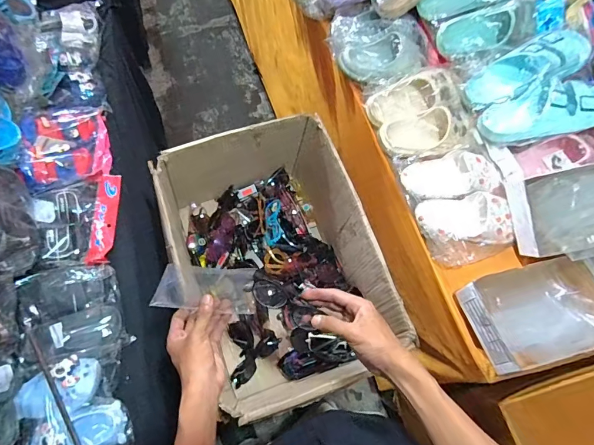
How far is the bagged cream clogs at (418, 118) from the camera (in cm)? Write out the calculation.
Edge pixels: (376, 135), (463, 101)
Physical span ≈ 20.9 cm
Apparent span = √((463 − 376)² + (135 − 101)²) = 93 px
Focal length ≈ 380 px
Distance from the camera = focal length × physical span / apparent span = 380 × 20.9 / 93 = 85.4 cm
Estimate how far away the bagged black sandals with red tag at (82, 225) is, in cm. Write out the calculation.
Edge pixels: (80, 181), (80, 265)
Physical span ≈ 16.6 cm
Apparent span = 265 − 181 = 84 px
Distance from the camera = focal length × physical span / apparent span = 380 × 16.6 / 84 = 75.1 cm
